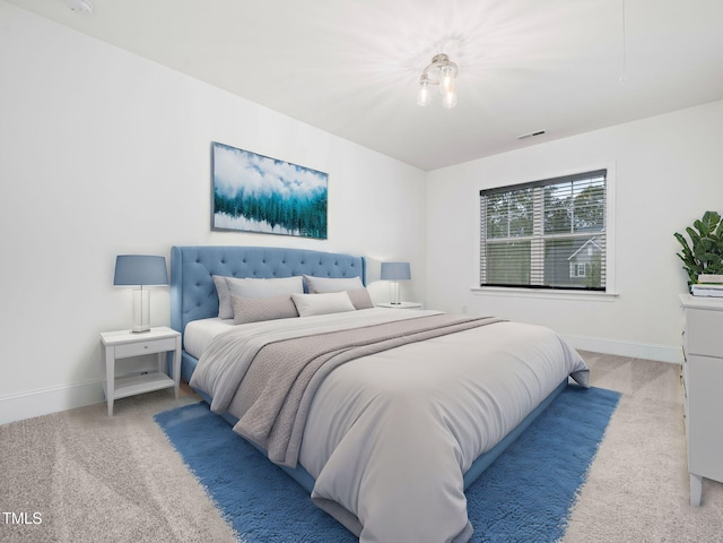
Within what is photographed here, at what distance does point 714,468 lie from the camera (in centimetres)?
139

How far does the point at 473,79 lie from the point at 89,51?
2976 mm

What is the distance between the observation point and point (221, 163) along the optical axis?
3.16 meters

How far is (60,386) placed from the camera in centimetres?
236

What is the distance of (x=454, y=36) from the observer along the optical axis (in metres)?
2.38

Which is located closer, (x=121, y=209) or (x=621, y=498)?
(x=621, y=498)

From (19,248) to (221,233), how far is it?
4.50 feet

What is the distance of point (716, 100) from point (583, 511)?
13.4 ft

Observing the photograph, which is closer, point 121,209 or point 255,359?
point 255,359

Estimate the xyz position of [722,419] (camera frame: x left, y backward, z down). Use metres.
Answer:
(-1.48, -1.39, 0.60)

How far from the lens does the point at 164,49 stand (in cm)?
259

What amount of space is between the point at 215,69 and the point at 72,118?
3.65 ft

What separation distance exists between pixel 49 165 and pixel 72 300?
934 millimetres

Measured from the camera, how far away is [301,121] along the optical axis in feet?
12.5

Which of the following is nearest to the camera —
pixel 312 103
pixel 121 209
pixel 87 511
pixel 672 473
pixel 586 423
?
pixel 87 511

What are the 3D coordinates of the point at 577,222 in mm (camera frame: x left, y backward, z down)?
(-2660, -4160, -604)

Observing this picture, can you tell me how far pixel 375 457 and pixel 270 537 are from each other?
20.4 inches

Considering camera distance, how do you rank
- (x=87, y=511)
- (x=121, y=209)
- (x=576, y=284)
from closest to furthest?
(x=87, y=511) → (x=121, y=209) → (x=576, y=284)

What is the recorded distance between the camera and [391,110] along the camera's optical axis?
3.47 meters

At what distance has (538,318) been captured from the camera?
4.45 meters

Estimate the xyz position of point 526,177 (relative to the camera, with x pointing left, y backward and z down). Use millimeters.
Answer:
(-2207, -4512, -1258)

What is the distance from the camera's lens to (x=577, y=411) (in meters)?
2.36

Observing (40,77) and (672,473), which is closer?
(672,473)
